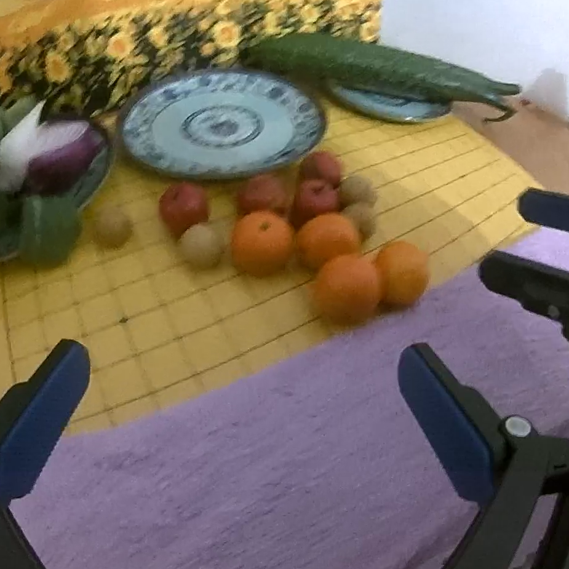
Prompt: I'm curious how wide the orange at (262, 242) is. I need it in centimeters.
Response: Approx. 3.4 centimeters

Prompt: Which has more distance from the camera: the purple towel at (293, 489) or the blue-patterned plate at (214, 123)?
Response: The blue-patterned plate

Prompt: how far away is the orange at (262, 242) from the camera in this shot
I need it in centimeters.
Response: Approx. 19.9 centimeters

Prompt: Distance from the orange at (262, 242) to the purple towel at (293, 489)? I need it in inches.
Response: Approx. 4.9 inches

